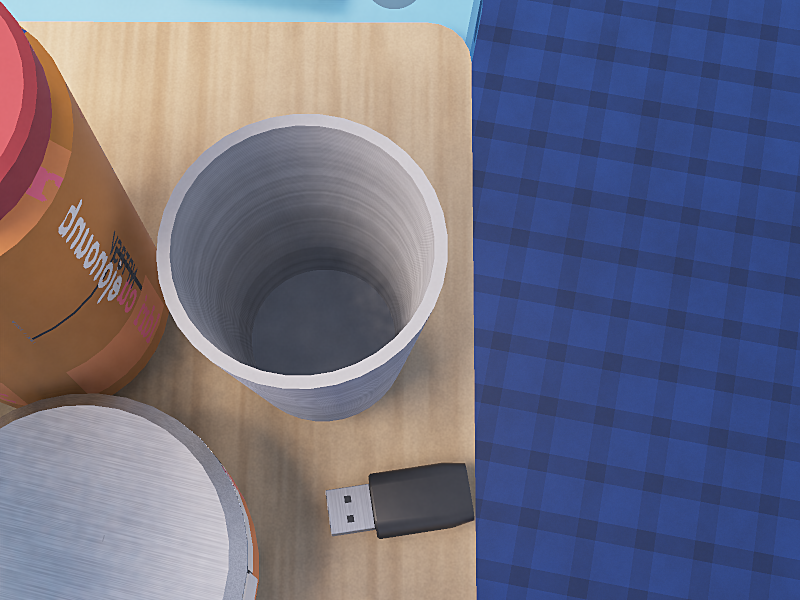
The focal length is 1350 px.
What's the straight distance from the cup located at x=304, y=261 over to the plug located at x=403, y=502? 7.3 centimeters
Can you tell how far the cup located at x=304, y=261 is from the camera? 37.7 centimeters
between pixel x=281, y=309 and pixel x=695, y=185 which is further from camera pixel x=695, y=185
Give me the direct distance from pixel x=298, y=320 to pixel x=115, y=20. 11.5 centimeters
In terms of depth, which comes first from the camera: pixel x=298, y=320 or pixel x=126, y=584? pixel x=126, y=584
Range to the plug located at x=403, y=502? 35.8 centimeters
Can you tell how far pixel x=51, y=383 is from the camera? 34.1 centimeters
